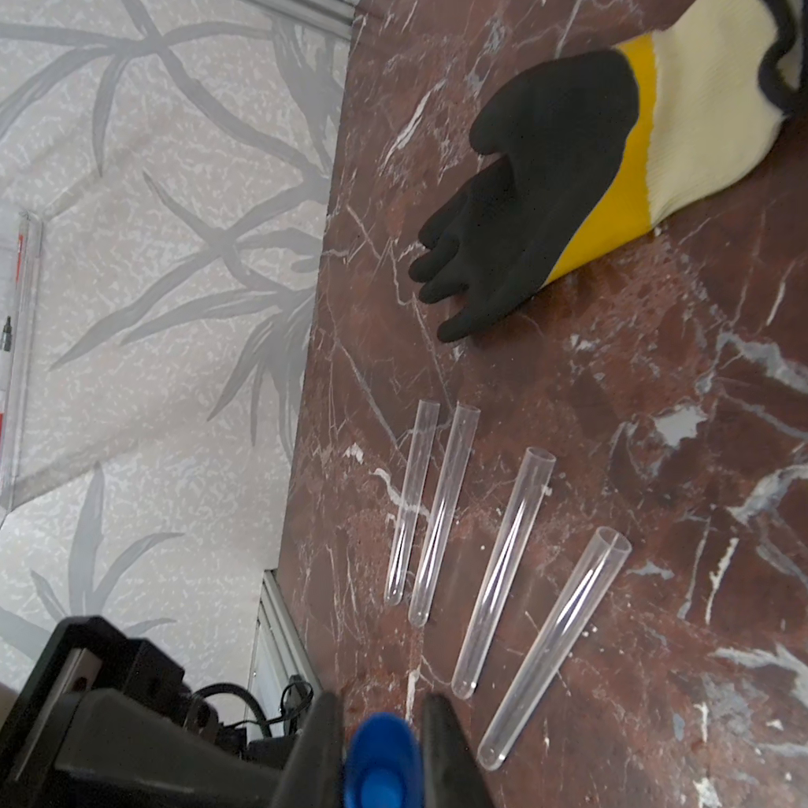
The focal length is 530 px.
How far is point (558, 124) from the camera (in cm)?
26.2
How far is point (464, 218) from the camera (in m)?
0.316
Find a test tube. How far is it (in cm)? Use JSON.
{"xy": [539, 460], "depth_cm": 27.7}
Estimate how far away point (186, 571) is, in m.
0.766
